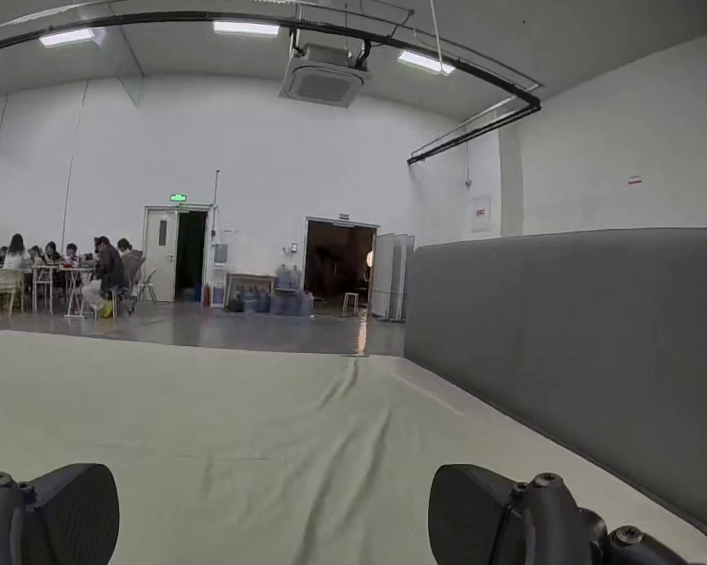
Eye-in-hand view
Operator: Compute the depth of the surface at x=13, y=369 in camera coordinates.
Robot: About 627 millimeters
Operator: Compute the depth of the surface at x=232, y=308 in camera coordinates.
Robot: About 6183 millimeters
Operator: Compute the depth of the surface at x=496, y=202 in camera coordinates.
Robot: About 7514 millimeters
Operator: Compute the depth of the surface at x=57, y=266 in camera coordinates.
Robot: About 3628 millimeters
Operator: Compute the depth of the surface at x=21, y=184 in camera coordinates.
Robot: About 4865 millimeters
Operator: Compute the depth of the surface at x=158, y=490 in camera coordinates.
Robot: About 381 millimeters
